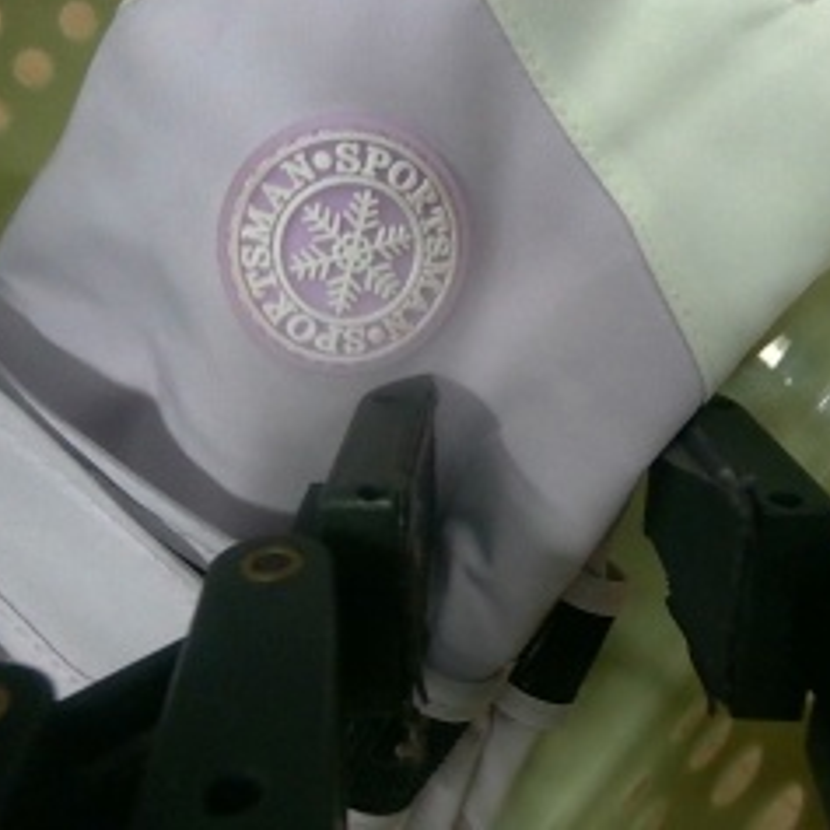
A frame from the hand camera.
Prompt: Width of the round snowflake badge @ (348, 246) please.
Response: 3 cm

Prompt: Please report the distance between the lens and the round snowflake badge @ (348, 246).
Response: 9 cm

